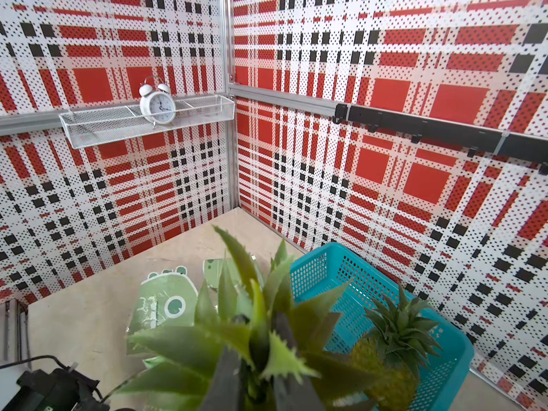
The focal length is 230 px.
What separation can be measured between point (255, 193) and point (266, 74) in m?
0.413

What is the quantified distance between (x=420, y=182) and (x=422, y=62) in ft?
0.714

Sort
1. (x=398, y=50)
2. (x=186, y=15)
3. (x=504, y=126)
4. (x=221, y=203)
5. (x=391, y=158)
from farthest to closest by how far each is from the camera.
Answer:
(x=221, y=203) > (x=186, y=15) > (x=391, y=158) > (x=398, y=50) > (x=504, y=126)

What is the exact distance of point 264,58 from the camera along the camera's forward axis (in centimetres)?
67.0

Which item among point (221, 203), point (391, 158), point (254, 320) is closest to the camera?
point (254, 320)

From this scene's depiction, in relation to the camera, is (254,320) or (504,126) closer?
(254,320)

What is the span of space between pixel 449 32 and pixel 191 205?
2.743 feet

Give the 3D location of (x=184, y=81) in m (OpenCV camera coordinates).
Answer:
(-0.279, -0.359, 0.687)

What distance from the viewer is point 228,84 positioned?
0.778m

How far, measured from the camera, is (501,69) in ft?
1.240

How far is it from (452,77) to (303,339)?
1.662ft

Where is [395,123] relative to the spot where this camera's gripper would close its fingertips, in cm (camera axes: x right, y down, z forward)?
(24.3, -20.1, 37.4)

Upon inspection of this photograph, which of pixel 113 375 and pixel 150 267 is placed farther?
pixel 150 267

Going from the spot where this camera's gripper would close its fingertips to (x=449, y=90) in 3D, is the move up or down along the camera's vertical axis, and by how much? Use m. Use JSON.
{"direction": "up", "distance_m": 0.239}

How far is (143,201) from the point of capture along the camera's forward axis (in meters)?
0.740

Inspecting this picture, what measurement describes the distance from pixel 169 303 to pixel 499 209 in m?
0.667

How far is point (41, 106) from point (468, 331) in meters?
1.082

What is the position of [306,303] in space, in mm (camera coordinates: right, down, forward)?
(14, 42, 107)

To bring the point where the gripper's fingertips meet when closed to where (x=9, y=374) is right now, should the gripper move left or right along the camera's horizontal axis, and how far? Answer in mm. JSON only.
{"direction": "left", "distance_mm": 273}

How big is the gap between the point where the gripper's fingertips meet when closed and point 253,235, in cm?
77.5

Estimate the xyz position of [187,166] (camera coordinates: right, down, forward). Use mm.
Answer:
(-315, -134, 812)

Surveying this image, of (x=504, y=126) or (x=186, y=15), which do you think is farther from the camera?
(x=186, y=15)

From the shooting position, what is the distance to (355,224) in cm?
67.7

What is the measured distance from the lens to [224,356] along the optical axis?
0.230 feet

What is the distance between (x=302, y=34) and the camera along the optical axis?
57.1cm

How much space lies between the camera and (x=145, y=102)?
0.554 metres

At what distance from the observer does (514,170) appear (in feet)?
1.350
